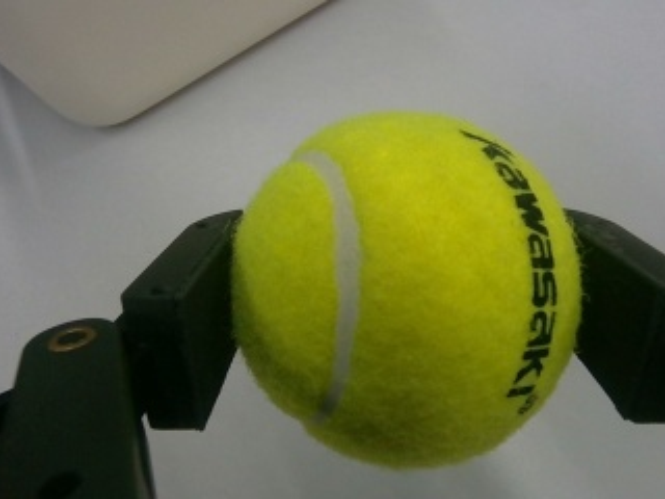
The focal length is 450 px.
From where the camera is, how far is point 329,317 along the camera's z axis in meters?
0.071

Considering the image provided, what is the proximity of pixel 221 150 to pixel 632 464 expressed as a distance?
0.243 meters

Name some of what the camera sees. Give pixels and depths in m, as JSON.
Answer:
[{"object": "ball", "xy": [408, 290], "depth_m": 0.067}]

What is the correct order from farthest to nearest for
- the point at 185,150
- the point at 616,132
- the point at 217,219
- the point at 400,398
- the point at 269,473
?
the point at 185,150, the point at 616,132, the point at 269,473, the point at 217,219, the point at 400,398

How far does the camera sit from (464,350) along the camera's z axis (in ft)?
0.220

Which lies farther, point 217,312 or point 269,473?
point 269,473

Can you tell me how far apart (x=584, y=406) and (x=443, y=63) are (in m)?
0.193

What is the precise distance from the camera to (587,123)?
0.735ft

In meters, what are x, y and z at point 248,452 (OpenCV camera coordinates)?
(-0.035, 0.084, 0.191)

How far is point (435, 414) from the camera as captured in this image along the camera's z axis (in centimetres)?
7.0

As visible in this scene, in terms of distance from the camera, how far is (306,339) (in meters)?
0.073

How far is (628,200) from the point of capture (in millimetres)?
203

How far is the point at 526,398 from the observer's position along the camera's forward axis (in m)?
0.073

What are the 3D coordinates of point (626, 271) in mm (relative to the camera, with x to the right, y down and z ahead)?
(51, 4, 74)

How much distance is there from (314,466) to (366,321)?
139 mm

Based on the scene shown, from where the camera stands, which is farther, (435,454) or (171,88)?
(171,88)

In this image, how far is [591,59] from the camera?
0.240 metres
